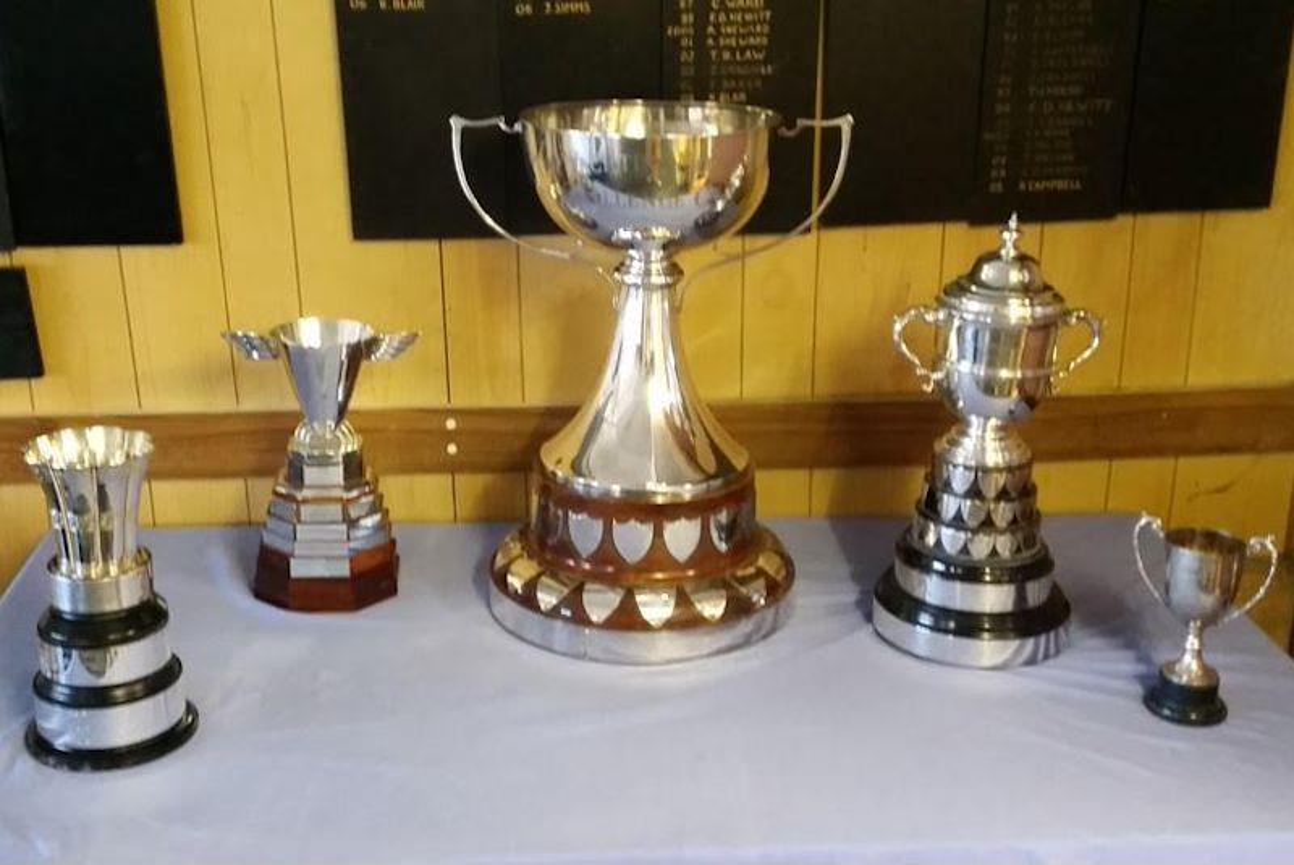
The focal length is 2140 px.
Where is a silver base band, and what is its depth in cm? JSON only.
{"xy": [633, 639], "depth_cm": 200.0}
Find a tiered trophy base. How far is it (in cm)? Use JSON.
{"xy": [639, 578], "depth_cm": 201.8}
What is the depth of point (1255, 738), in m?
1.885
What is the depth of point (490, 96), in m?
2.178
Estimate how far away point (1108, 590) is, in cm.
216.5
